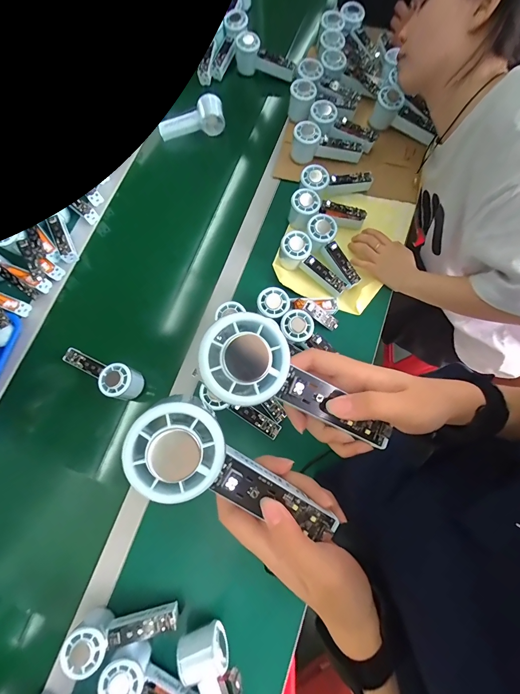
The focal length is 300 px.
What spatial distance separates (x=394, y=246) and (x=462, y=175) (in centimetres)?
14.7

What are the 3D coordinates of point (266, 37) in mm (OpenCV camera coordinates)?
(25, -1118, 1090)

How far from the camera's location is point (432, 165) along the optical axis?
1.946ft

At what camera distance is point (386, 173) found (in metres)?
0.66

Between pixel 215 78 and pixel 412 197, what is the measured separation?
55.9cm

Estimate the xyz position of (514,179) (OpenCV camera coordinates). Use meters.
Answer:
(0.331, -0.218, 0.391)

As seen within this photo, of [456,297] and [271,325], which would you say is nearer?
[271,325]

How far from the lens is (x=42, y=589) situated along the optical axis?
567 mm

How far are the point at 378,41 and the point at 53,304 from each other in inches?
36.36

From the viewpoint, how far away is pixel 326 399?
0.692 feet

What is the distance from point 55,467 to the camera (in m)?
0.65

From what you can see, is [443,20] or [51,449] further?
[51,449]

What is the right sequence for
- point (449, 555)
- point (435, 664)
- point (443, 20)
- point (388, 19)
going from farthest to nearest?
point (388, 19) > point (443, 20) > point (449, 555) > point (435, 664)

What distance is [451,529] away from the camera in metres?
0.23

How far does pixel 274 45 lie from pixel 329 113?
829mm

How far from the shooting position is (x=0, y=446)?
59.0 centimetres

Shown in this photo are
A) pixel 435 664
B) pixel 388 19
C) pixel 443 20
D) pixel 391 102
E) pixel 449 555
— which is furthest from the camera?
pixel 388 19

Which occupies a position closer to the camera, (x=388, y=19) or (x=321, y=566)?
(x=321, y=566)

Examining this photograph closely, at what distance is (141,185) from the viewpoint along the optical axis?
0.70 m

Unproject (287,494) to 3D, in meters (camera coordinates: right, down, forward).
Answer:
(0.019, 0.101, 0.207)

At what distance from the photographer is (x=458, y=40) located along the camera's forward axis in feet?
1.47

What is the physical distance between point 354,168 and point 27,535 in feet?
3.31

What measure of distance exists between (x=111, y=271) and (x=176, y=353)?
0.825ft
